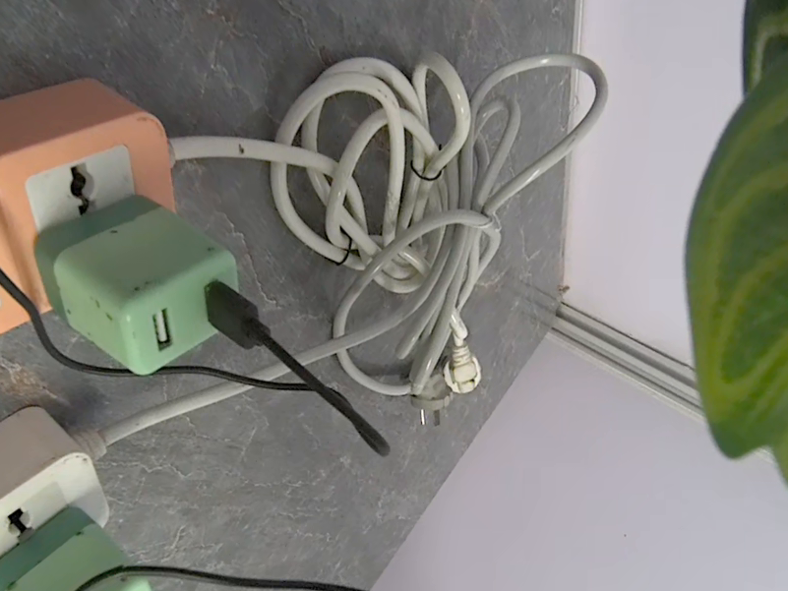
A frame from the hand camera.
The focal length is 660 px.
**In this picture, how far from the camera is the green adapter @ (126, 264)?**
18.5 cm.

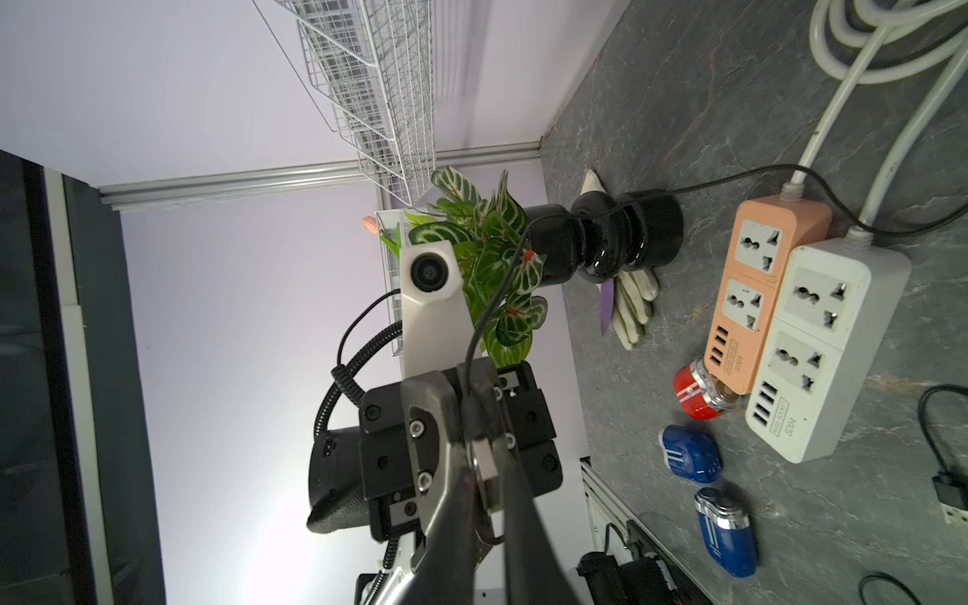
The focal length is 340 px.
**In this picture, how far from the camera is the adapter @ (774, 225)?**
25.3 cm.

